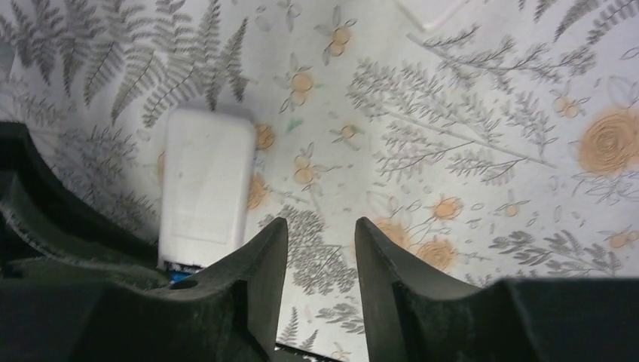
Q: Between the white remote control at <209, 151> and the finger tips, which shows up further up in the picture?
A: In the picture, the white remote control at <209, 151> appears further up.
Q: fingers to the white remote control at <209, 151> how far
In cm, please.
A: The gap is 9.3cm.
